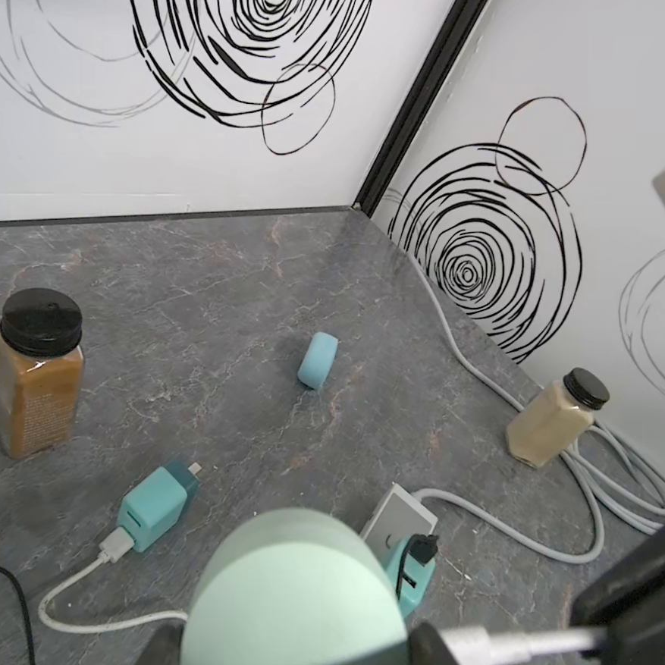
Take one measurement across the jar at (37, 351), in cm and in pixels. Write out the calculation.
True span ≈ 10.7 cm
Opposite edges: (37, 288), (37, 450)
Apparent span = 450 − 288 = 162 px
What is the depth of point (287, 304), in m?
0.583
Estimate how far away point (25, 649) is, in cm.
27.6
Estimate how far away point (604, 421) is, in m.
0.693
